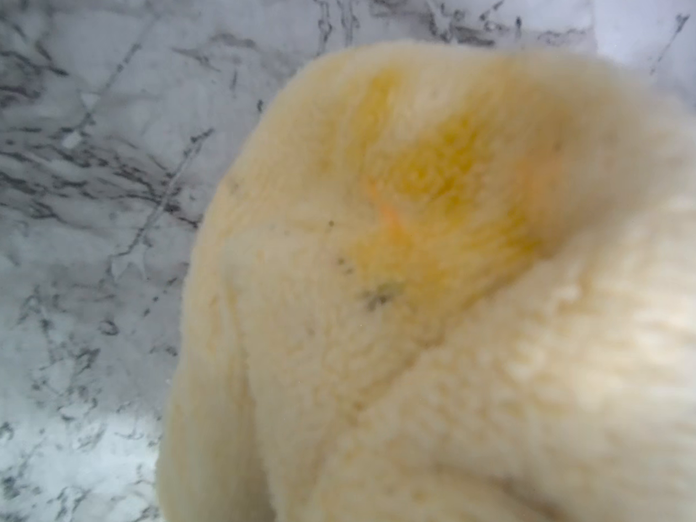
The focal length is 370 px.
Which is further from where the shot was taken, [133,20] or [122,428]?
[122,428]

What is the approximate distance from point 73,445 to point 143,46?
10.3 cm

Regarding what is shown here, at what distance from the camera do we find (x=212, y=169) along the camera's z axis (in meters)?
0.095

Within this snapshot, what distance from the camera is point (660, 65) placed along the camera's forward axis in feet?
0.370

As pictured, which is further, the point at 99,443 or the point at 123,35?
the point at 99,443

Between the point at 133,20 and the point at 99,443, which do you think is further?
the point at 99,443

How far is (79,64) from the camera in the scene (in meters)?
0.084

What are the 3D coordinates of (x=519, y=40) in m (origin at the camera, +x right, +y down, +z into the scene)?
(0.047, -0.057, 0.102)

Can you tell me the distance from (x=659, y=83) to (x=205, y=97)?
5.22 inches

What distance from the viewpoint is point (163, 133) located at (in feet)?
0.298

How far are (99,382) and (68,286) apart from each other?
0.087ft

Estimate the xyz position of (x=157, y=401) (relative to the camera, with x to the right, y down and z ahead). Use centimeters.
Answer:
(-5.5, 3.8, 10.6)

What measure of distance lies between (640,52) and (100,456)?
7.64 inches

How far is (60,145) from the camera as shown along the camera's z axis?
0.286ft

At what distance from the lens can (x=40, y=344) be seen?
0.097 metres

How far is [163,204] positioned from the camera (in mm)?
95

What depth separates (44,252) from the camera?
9.2 centimetres
